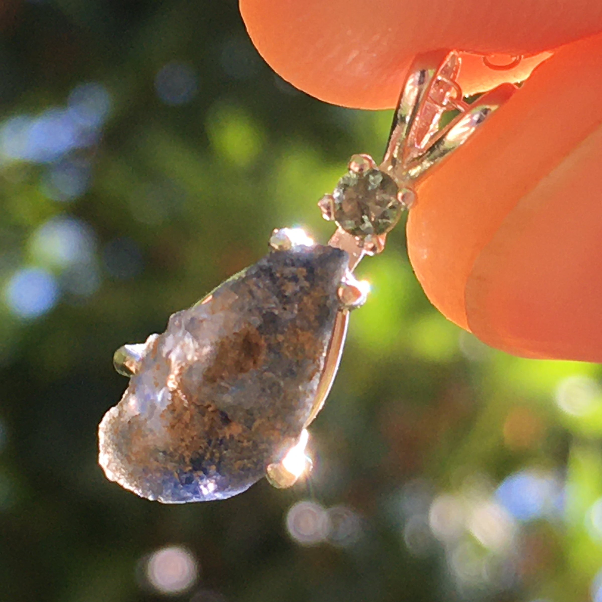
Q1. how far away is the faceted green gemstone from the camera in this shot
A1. 1.7 inches

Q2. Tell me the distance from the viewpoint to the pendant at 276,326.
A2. 1.6 inches

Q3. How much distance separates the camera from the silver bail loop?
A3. 1.7 inches

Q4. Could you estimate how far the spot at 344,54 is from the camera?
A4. 1.6 inches

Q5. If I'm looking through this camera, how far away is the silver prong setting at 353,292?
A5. 1.6 inches

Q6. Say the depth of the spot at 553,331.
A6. 1.6 inches

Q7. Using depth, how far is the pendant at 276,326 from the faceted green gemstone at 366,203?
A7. 0.3 inches

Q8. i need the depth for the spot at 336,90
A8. 1.7 inches

